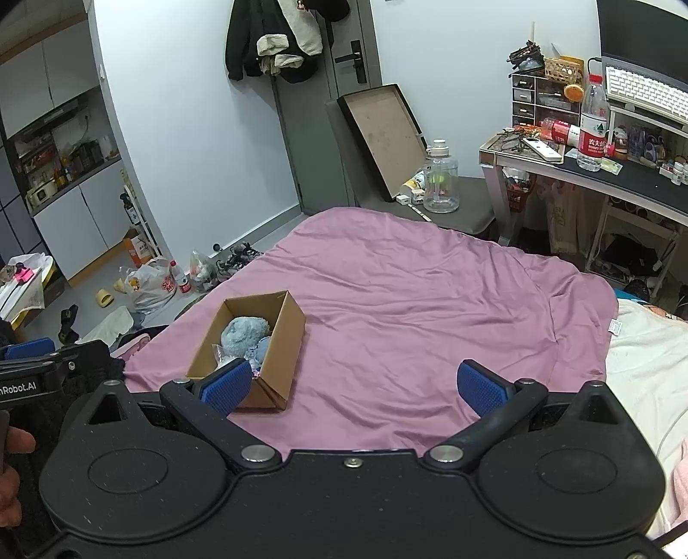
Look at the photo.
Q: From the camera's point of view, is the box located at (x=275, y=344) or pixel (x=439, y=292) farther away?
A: I'd go with pixel (x=439, y=292).
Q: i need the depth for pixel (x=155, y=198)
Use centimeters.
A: Roughly 135.0 centimeters from the viewpoint.
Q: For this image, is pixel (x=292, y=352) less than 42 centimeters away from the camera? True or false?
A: False.
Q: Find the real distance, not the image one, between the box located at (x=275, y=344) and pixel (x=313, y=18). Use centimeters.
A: approx 144.0 centimeters
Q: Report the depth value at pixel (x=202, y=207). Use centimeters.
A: I'd estimate 157.4 centimeters.
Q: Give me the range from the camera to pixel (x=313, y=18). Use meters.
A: Pixel (x=313, y=18) sits about 1.091 meters away.
